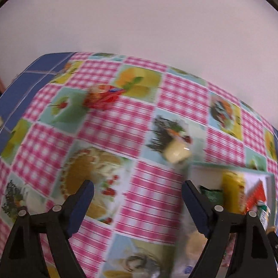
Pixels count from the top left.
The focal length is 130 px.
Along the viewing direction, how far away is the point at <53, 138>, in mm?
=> About 224 mm
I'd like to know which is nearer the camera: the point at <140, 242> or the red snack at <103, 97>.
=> The point at <140, 242>
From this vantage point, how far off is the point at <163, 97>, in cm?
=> About 29.2 cm
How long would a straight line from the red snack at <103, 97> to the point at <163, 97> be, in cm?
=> About 14.2 cm
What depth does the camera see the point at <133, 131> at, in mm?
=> About 245 mm
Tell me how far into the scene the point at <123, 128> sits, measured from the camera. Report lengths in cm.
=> About 24.8 cm
